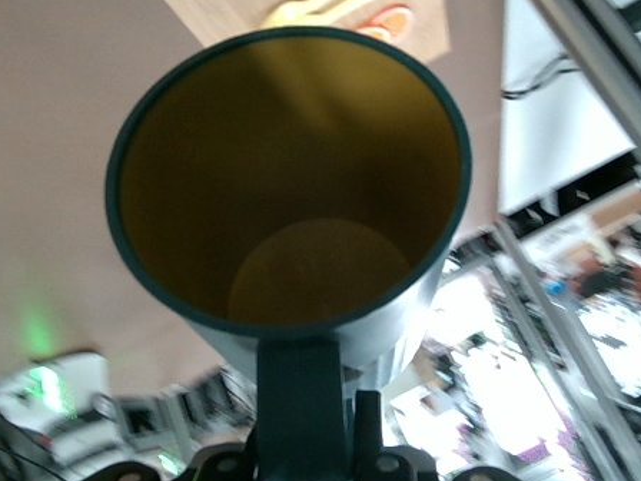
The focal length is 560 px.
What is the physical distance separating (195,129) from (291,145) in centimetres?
3.3

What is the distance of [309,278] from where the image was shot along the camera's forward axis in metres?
0.204

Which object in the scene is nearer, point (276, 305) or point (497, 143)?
point (276, 305)

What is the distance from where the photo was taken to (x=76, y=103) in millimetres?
538

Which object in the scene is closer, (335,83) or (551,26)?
(335,83)

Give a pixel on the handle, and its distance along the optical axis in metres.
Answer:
(301, 404), 0.111 metres

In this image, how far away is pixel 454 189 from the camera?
0.130 m

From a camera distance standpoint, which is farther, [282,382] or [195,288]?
[195,288]

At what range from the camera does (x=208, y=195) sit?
17.0 cm

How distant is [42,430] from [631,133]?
112.2 centimetres

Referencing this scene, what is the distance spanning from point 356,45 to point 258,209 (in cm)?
7.5

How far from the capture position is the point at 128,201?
0.429 ft

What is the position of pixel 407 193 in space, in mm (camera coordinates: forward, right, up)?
(172, 27, 15)

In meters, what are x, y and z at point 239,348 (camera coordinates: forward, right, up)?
(0.118, -0.017, -0.023)

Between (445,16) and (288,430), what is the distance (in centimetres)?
61.3

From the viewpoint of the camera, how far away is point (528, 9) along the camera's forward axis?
709mm

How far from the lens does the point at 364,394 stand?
15.4 centimetres

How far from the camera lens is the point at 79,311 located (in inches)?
38.09
